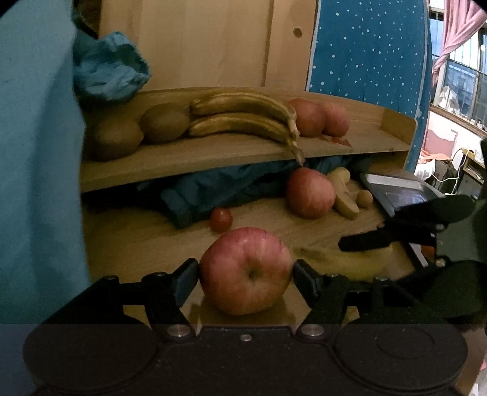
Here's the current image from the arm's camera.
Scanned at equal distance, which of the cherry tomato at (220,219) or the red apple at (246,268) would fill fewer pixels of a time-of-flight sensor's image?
The cherry tomato
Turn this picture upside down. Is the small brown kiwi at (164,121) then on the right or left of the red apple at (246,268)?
Right
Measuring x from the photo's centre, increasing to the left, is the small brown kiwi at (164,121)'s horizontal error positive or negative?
Positive
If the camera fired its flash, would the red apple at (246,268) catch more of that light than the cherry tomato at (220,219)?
Yes
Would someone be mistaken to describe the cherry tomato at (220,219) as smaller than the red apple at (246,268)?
No
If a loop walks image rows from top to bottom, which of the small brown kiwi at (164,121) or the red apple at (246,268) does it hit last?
The red apple
